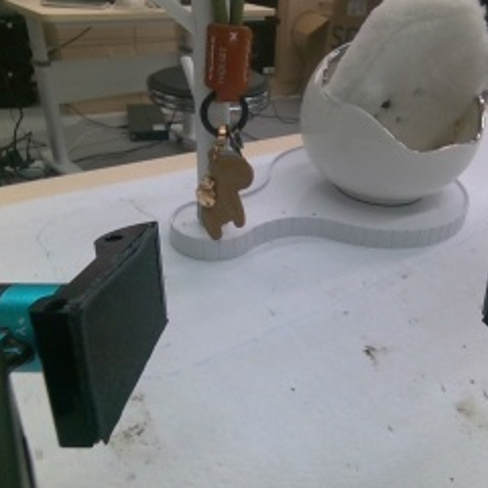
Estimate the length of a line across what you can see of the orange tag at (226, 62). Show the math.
Physical size ≈ 2.1 cm
Edge pixels: (206, 61), (246, 64)
Size in the image = sqrt((246 - 206)^2 + (64 - 61)^2) = 40 px
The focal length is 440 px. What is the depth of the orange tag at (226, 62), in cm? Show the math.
Depth = focal length * physical size / size in the image = 440 * 2.1 / 40 = 23.1 cm
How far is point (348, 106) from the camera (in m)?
0.283
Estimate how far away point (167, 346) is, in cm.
22.1
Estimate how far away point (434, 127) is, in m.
0.346
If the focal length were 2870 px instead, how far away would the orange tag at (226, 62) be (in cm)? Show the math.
Depth = focal length * physical size / size in the image = 2870 * 2.1 / 40 = 150.7 cm
